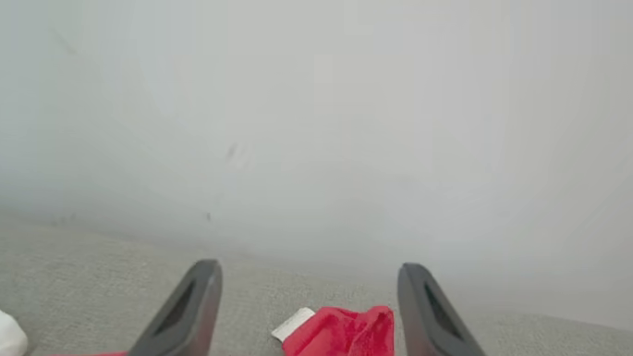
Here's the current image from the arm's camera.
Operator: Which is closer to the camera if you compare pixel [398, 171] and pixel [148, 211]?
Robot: Pixel [398, 171].
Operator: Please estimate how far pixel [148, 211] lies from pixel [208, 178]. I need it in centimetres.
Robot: 9.3 centimetres.
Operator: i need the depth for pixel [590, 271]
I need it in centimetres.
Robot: 47.1 centimetres.
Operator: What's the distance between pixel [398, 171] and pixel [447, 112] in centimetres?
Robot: 7.3 centimetres.
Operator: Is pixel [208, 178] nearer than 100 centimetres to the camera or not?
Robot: Yep.
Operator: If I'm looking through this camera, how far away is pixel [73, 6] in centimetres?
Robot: 39.7 centimetres.
